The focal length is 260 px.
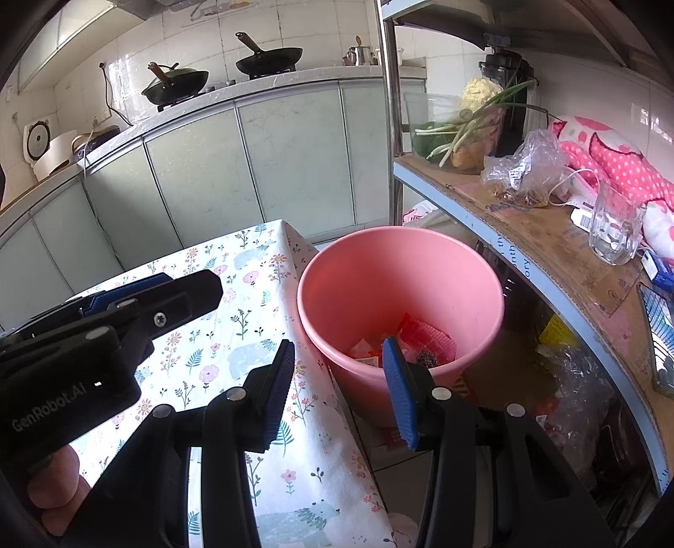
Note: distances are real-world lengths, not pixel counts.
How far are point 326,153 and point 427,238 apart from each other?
770 millimetres

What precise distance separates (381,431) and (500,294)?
11.05 inches

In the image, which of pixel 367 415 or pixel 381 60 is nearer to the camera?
pixel 367 415

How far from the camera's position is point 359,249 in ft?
1.141

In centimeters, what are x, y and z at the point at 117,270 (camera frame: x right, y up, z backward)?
(-104.6, 3.6, -89.7)

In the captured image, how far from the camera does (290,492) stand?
13.1 centimetres

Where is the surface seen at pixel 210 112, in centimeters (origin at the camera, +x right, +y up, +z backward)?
(-46.4, 60.2, -71.6)

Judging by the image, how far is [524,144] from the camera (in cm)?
26.6

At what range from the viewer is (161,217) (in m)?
0.893

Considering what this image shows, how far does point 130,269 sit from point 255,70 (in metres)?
1.091

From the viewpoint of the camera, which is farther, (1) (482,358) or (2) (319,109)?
(2) (319,109)

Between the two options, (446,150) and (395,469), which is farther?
(395,469)

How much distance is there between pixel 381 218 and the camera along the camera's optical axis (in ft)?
3.950

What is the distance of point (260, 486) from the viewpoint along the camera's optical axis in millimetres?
135

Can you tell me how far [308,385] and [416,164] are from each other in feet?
1.540

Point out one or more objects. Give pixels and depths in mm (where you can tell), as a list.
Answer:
- metal shelf rack (526,235): 258 mm
- trash (404,342)
- pink bucket (400,295): 387 mm
- drinking glass (615,232)

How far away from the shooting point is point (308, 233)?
115.4 cm

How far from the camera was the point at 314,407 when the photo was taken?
17.8cm
